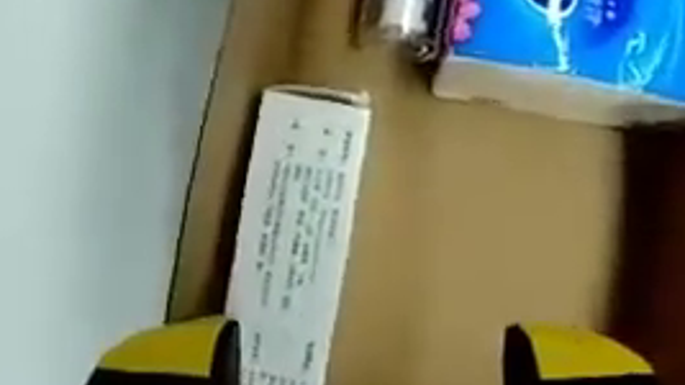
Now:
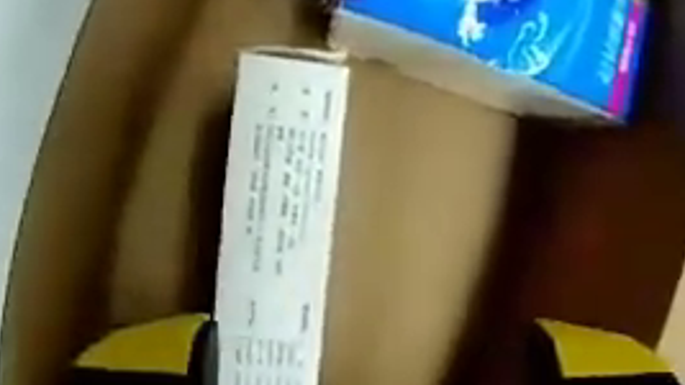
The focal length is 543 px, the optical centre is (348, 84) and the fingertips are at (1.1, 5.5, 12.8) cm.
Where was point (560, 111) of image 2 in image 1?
[667, 116]
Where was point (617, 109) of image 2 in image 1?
out of view
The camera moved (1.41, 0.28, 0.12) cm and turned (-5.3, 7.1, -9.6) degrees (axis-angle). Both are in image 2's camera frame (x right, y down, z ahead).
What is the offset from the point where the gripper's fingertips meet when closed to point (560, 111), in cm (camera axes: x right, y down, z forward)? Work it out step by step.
Same point in image 1: (667, 116)
Lens distortion: too large to triangulate
Estimated depth ≈ 17.0 cm
Right of the camera ≈ 7.0 cm
Down from the camera ≈ 0.9 cm
From the fingertips = (right, down, depth) - fingertips = (7.0, 0.9, 17.0) - (1.1, 5.5, 12.8) = (5.9, -4.6, 4.2) cm
Would the fingertips close on that exact spot? no
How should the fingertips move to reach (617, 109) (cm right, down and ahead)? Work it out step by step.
Same point in image 1: out of view, so can't triangulate
Estimated depth ≈ 15.2 cm
Right of the camera ≈ 8.2 cm
Down from the camera ≈ 0.8 cm
From the fingertips = (right, down, depth) - fingertips = (8.2, 0.8, 15.2) - (1.1, 5.5, 12.8) = (7.1, -4.7, 2.4) cm
Would the fingertips close on that exact spot? no
